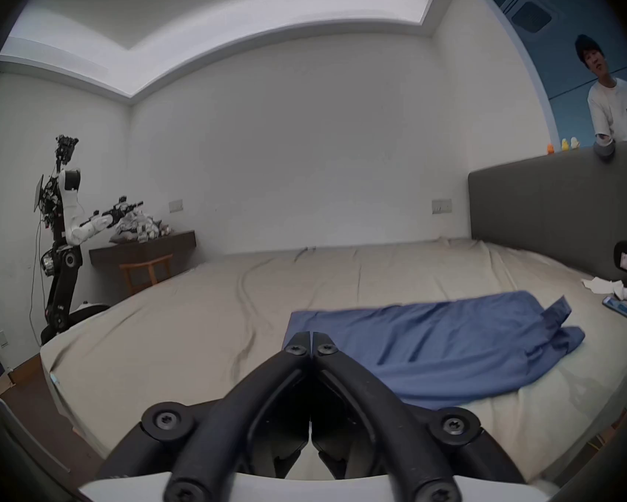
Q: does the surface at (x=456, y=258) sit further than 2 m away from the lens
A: no
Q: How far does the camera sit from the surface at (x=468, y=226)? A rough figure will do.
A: The camera is 1.4 m from the surface at (x=468, y=226).
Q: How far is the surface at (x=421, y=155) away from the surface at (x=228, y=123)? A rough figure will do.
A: About 1.5 m, straight-line.
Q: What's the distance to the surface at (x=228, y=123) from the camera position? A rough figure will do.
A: About 1.4 m from the camera.
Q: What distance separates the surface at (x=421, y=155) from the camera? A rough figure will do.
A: 1.3 m.
